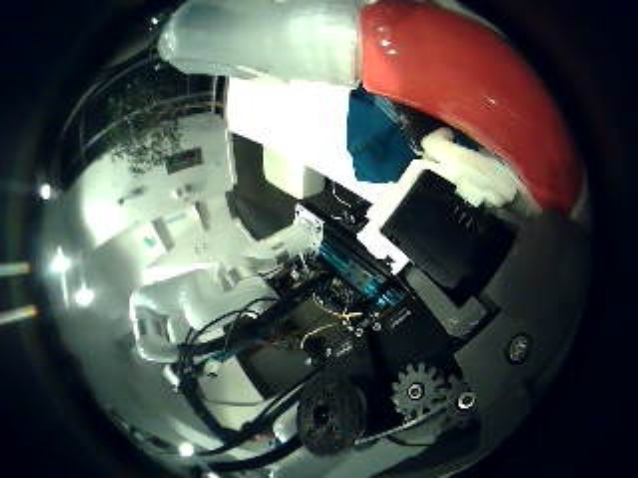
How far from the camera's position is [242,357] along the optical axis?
313.1 cm

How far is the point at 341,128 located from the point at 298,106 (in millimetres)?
214

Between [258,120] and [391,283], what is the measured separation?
891 mm

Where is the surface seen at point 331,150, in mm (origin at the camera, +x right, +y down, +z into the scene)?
(46, -255, 417)

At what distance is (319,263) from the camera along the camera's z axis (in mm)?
589

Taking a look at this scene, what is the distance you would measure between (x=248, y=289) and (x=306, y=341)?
876 mm

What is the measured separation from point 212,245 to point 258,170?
234.7 centimetres

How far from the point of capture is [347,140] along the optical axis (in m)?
0.320

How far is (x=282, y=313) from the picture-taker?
357mm

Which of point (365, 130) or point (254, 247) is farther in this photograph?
point (254, 247)

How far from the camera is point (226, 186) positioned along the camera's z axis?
2.952 m

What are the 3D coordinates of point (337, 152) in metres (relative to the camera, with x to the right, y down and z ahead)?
(0.062, -0.242, 0.406)

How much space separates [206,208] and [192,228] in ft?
1.934

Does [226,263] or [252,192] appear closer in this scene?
[226,263]

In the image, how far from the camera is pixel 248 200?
9.348ft

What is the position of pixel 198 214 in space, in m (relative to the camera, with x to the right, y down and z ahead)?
(-2.747, -0.498, 2.945)

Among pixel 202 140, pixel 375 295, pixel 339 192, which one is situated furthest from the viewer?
pixel 202 140

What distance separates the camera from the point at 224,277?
1.083 feet

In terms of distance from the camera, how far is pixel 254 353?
3.397 meters

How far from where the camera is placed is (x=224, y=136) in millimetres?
2356

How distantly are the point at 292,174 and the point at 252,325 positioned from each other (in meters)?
1.012

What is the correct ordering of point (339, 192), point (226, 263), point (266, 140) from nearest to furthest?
1. point (226, 263)
2. point (266, 140)
3. point (339, 192)
